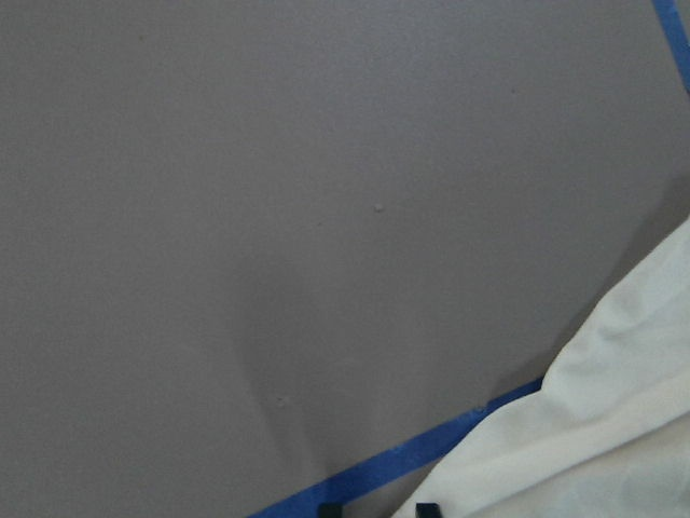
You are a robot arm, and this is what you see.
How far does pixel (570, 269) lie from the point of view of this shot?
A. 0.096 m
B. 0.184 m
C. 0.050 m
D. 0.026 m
B
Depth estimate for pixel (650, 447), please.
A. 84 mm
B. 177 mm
B
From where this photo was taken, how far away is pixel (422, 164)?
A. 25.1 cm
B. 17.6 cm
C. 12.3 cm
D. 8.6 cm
B
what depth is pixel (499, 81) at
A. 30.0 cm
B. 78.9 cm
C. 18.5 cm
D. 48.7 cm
C
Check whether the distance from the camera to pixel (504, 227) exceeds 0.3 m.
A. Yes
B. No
B
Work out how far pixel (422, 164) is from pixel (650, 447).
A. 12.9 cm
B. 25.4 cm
A
